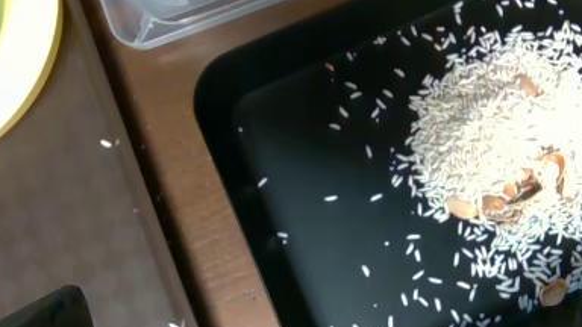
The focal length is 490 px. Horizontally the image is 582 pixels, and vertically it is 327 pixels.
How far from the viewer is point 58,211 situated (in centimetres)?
28.0

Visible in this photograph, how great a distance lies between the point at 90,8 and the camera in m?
0.293

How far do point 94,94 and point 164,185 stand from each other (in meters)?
0.068

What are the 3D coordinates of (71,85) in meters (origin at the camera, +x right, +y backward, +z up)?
(-0.125, -0.289, 0.045)

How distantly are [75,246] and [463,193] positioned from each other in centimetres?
21.0

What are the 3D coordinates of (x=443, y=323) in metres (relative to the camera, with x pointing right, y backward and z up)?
(0.078, -0.247, -0.081)

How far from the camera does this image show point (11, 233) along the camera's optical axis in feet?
0.922

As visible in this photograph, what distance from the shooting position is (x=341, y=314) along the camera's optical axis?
0.254 m

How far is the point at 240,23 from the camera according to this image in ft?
0.924

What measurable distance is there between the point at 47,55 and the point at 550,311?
303 mm

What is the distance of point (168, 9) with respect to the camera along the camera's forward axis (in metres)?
0.273

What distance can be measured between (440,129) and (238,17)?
13.0 centimetres

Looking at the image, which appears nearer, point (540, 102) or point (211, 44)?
point (540, 102)

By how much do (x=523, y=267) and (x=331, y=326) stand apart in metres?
0.103

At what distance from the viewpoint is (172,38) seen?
0.931 feet

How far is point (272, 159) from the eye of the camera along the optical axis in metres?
0.269

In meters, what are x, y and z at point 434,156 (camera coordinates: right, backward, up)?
(0.077, -0.258, 0.004)

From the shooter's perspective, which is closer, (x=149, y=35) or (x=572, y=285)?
(x=572, y=285)

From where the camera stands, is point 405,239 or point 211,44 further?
point 211,44

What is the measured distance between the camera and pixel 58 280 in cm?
27.4

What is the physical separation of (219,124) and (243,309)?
99 millimetres
